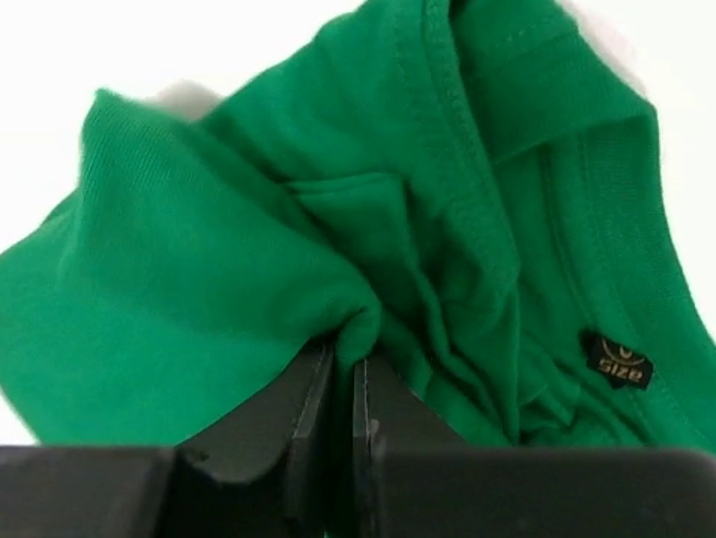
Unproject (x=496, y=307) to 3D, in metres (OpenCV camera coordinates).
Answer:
(0.034, 0.009, 0.143)

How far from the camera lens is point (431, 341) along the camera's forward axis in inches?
5.80

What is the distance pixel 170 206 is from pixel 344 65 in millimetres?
52

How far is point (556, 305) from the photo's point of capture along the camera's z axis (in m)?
0.150

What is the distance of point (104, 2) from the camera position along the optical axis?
0.156 meters

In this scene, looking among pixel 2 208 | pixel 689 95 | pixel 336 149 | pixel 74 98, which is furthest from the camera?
pixel 2 208

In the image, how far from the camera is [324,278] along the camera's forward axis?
0.446ft

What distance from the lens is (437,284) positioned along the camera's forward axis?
0.478 feet

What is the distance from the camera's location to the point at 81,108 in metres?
0.176

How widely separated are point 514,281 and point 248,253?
6.4 centimetres

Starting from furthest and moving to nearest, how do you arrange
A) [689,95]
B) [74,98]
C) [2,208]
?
[2,208] → [74,98] → [689,95]

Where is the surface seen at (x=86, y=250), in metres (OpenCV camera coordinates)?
(-0.067, -0.005, 0.146)

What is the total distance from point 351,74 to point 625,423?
0.117 meters

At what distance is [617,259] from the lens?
0.142m

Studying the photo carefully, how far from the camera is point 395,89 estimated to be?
0.418 feet

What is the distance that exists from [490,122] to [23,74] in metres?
0.139

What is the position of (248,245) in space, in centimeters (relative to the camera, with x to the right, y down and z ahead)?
(-2.5, -0.5, 13.8)

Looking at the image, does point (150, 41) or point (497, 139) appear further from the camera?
point (150, 41)

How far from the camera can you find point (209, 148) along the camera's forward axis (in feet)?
0.471

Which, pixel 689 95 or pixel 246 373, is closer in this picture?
pixel 689 95

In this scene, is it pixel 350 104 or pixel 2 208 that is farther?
pixel 2 208

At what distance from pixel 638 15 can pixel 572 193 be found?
0.130ft

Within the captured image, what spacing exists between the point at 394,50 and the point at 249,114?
0.043 m
